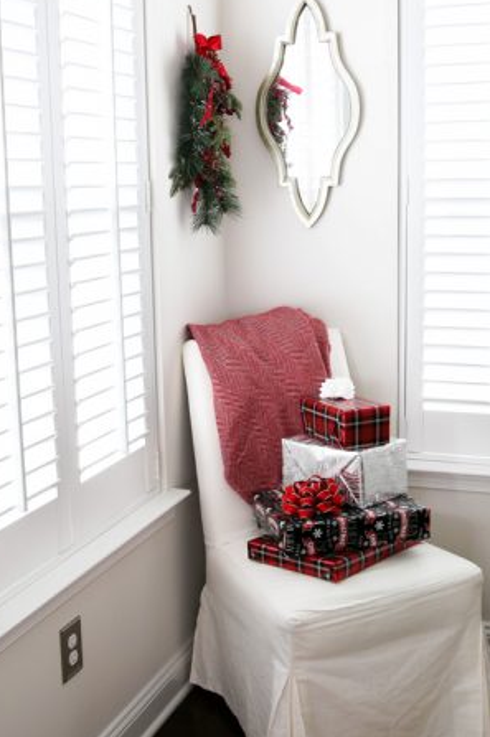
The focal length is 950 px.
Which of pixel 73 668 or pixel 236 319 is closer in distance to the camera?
pixel 73 668

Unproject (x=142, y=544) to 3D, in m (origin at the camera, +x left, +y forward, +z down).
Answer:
(0.26, 2.46, 0.45)

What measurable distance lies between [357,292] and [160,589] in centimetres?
102

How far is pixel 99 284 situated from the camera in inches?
86.3

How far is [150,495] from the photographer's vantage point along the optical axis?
2.52 m

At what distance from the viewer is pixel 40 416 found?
196 centimetres

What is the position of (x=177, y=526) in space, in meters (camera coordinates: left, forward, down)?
(0.19, 2.68, 0.44)

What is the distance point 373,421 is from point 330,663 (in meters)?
0.60

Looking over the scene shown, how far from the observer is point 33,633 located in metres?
1.99

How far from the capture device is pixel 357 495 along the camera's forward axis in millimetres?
2389

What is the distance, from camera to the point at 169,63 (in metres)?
2.48

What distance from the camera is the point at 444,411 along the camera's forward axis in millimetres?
2796

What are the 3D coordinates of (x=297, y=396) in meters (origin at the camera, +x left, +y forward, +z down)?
(-0.15, 2.66, 0.08)

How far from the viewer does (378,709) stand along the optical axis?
7.46 feet

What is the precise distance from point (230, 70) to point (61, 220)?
1.07m

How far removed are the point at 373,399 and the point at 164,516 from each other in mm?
755

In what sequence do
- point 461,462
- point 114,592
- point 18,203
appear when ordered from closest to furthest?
point 18,203 → point 114,592 → point 461,462

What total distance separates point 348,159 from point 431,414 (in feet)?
2.59

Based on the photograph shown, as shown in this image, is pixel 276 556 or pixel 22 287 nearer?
pixel 22 287

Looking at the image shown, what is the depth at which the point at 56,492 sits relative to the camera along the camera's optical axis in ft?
6.75

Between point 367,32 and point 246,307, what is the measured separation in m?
0.89

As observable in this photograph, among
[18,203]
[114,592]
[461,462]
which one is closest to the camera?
[18,203]

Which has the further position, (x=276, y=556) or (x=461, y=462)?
(x=461, y=462)
